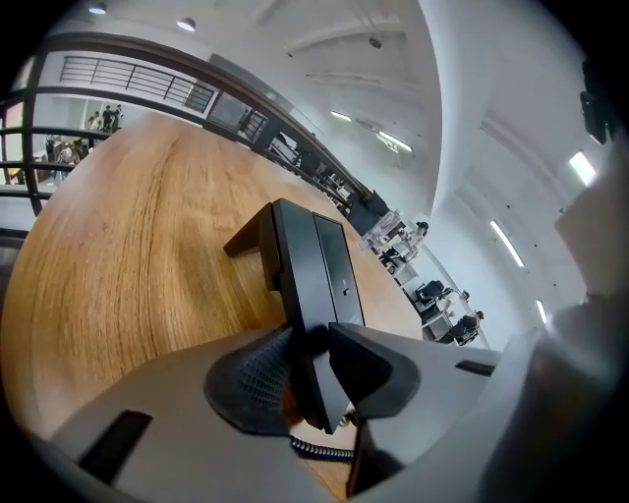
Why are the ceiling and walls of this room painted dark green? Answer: They aren't dark green; the ceiling and walls are white.
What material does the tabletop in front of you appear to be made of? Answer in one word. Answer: Wood
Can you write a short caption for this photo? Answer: A gripper reaches toward a black device in a bright, open indoor space with people in the background.
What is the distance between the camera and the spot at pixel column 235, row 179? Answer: about 11.2 in
